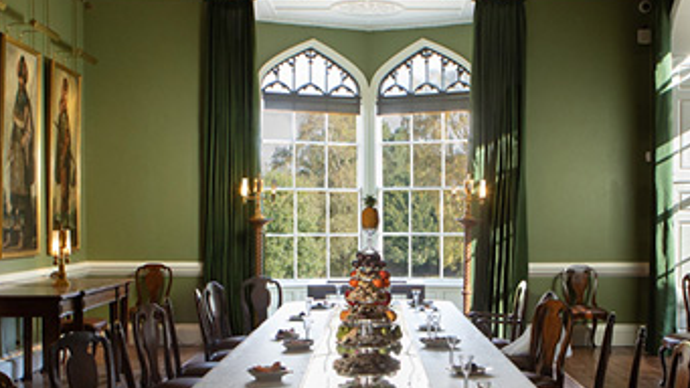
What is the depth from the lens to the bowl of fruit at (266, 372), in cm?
409.4
